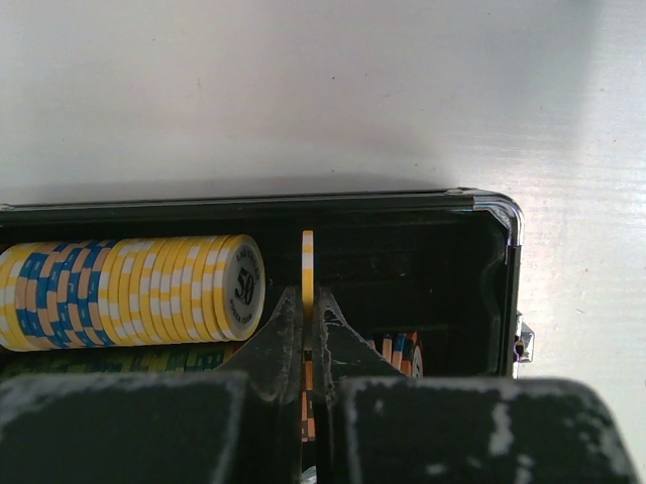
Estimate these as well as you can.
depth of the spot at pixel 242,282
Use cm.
Approx. 15.8 cm.

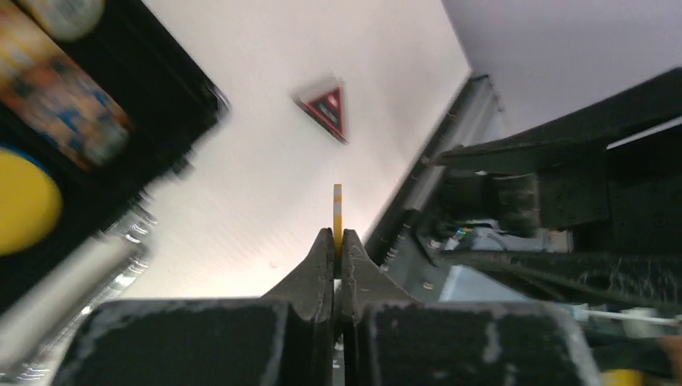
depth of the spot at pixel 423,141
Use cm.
Approx. 48.8 cm.

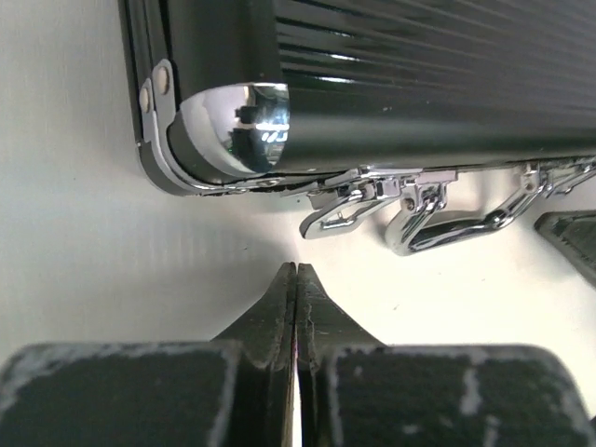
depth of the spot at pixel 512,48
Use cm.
Approx. 12.8 cm.

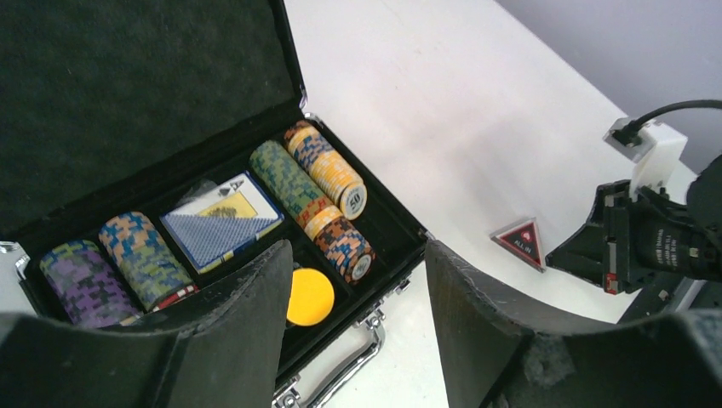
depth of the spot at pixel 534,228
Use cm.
Approx. 44.1 cm.

